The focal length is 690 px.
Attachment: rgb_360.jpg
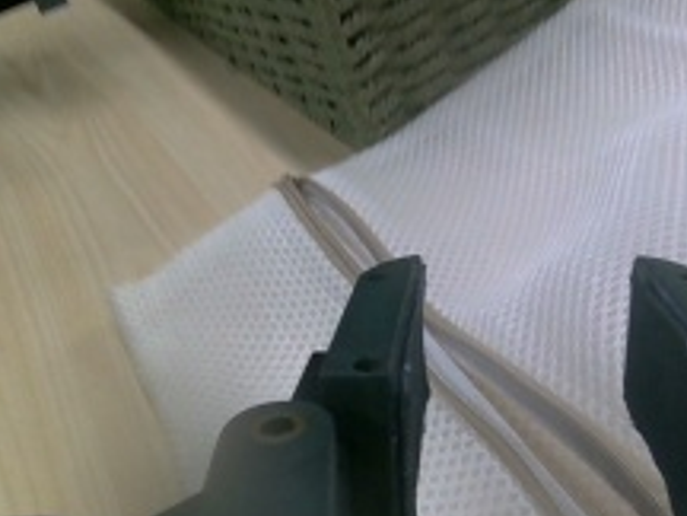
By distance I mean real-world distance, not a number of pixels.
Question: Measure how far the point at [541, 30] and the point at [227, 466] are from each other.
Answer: around 28.8 centimetres

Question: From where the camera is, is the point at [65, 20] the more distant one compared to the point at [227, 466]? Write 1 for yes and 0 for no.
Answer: 1

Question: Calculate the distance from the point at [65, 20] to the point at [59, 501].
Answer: around 40.4 centimetres

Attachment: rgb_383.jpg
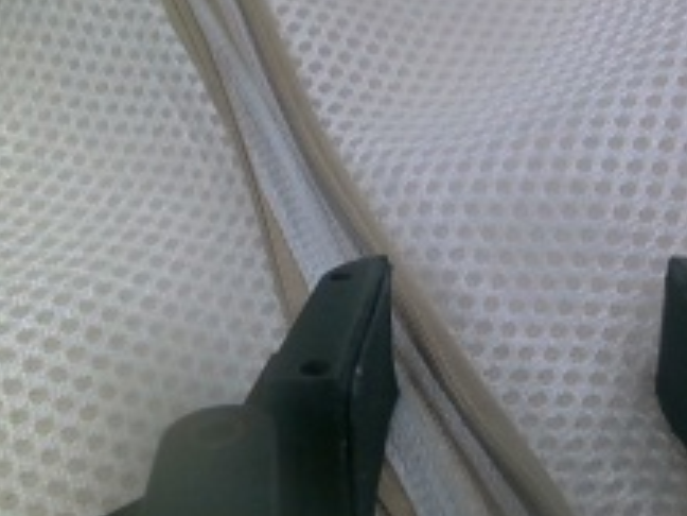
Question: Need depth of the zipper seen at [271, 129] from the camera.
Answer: around 14.1 centimetres

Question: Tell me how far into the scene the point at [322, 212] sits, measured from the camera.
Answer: around 12.8 centimetres

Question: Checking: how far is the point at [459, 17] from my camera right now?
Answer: around 15.9 centimetres

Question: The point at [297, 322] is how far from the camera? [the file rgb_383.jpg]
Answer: around 8.4 centimetres

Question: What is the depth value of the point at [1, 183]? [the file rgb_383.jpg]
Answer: around 14.8 centimetres

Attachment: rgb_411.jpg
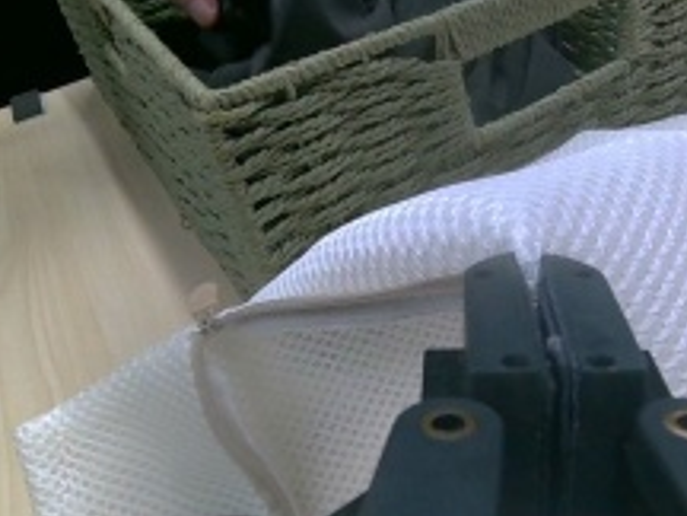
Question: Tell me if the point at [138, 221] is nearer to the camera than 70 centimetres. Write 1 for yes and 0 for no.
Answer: 1

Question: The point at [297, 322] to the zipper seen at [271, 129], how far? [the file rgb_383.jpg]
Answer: around 6.6 centimetres

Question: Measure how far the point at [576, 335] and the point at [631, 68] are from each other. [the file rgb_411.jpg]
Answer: around 23.4 centimetres

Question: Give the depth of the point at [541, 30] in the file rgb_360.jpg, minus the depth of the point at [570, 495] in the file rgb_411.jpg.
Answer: 22.8 centimetres

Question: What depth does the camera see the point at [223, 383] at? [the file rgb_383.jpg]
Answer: around 11.1 centimetres

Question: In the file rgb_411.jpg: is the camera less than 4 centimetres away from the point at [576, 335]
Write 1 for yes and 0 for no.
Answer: 0

